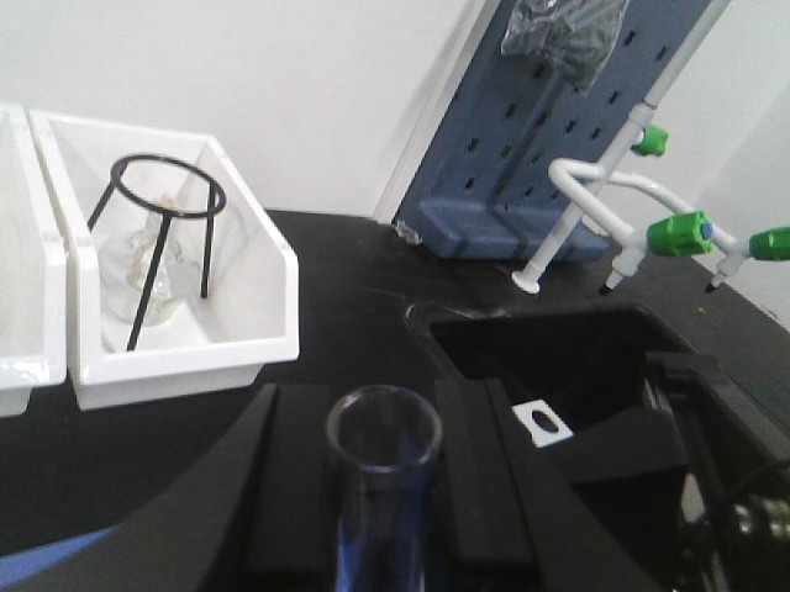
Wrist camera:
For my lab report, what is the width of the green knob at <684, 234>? 4.1 centimetres
